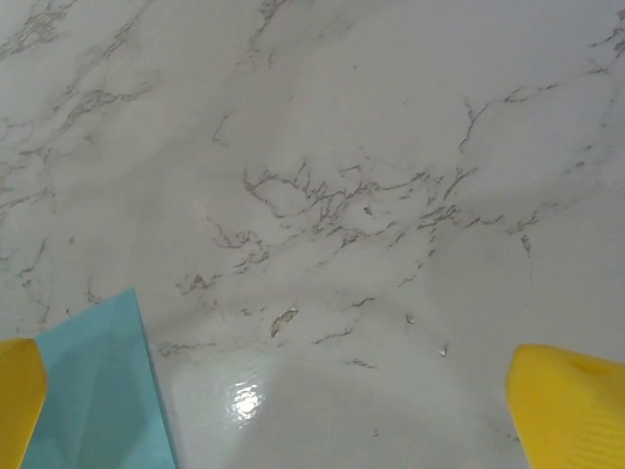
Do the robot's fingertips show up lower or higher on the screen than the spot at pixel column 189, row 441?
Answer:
higher
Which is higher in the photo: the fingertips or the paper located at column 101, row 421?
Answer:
the fingertips
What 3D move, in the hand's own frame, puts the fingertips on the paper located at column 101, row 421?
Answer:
left 8.1 cm; down 11.7 cm; forward 8.0 cm
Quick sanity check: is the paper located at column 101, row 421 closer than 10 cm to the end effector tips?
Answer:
nope
